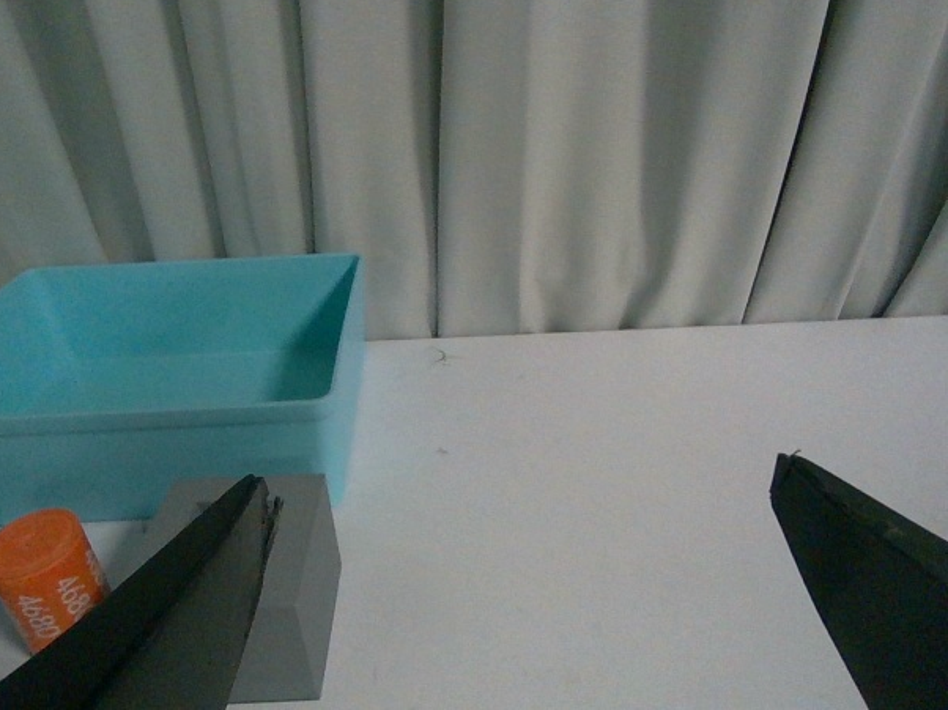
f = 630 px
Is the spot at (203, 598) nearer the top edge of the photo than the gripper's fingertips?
No.
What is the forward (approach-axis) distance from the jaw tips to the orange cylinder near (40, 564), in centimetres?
14.1 centimetres more.
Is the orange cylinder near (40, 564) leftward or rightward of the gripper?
I'm going with left.
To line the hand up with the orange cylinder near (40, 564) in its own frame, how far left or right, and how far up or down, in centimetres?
You'd move 21.6 centimetres to the left and 18.9 centimetres down.
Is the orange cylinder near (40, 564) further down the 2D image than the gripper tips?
Yes.
